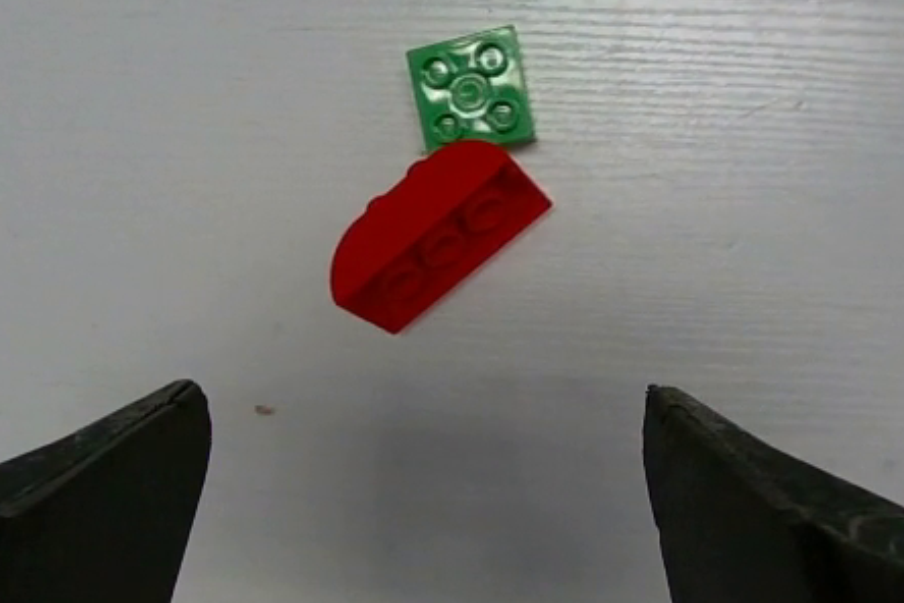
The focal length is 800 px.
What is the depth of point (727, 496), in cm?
10.2
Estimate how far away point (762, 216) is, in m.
0.237
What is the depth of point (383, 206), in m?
0.225
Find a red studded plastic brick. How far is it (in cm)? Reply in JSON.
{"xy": [463, 202], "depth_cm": 21.5}
